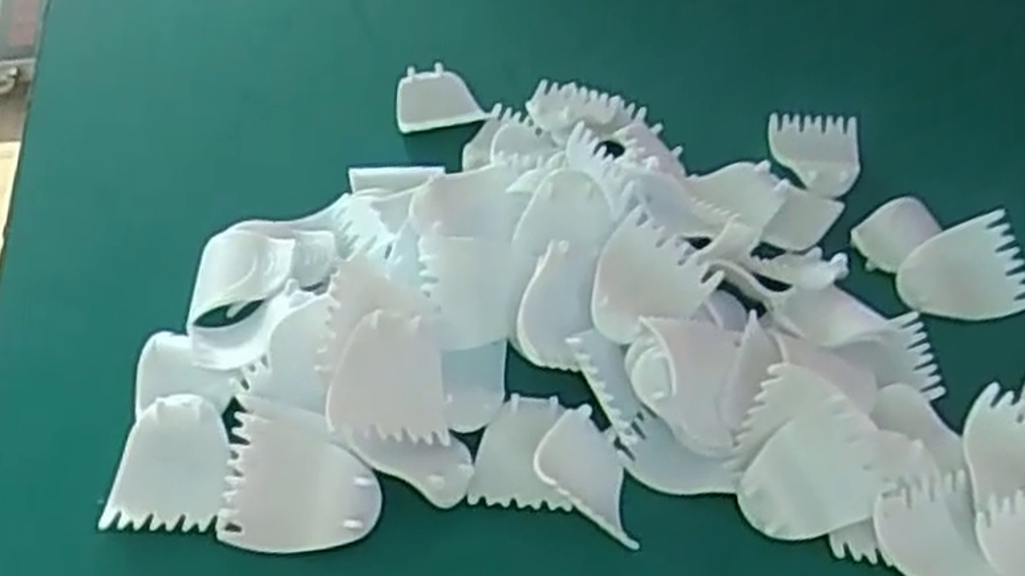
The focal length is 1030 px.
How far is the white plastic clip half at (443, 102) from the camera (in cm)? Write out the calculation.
Opposite edges: (396, 112), (490, 113)
Real size ≈ 4.5 cm
Size in the image = √((490 − 396)² + (113 − 112)²) = 94 px
Distance from the camera = focal length × real size ÷ size in the image = 1030 × 4.5 ÷ 94 = 49.3 cm
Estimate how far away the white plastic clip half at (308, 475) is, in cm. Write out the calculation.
Opposite edges: (223, 496), (382, 496)
Real size ≈ 5.1 cm
Size in the image = 382 − 223 = 159 px
Distance from the camera = focal length × real size ÷ size in the image = 1030 × 5.1 ÷ 159 = 33.0 cm
